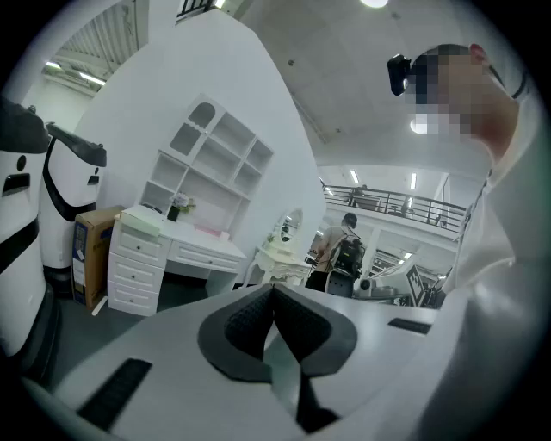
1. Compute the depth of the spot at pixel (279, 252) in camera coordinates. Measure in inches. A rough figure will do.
It's 74 in away.
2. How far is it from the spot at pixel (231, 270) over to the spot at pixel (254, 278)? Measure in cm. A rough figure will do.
It's about 94 cm.
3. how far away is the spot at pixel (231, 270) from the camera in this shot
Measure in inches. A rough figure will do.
It's roughly 39 in from the lens.
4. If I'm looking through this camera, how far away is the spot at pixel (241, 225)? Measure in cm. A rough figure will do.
133 cm.
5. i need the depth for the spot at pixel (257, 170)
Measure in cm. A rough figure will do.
128 cm.
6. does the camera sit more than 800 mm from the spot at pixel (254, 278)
Yep
